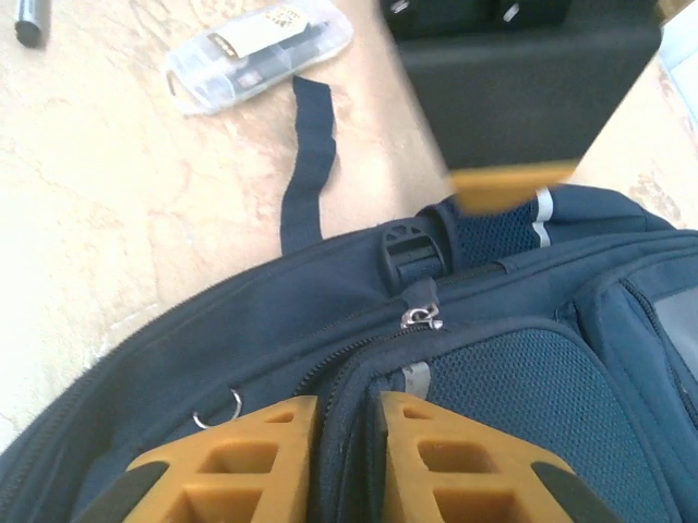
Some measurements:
I want to know how far the strap at pixel column 309, row 162 is from the camera. Report lengths in mm.

258

Which is nearer to the camera, would you say: pixel column 533, row 183 or pixel column 633, row 365?

pixel column 533, row 183

Is the distance from the camera to pixel column 217, row 140 greater than the distance to pixel column 97, row 375? (yes/no)

yes

Please report the distance between the lens and pixel column 644, row 78. Report lengths in mm.

484

how far away is pixel column 479, row 380 from the camera in this shot
Report lengths in mm.

124

How far away from the viewer does pixel column 302, row 487 sit (mm)?

65

Estimate how far pixel column 644, row 78 lies from the strap at pixel column 309, row 162 in the physical scene. Report lengths in mm.

450

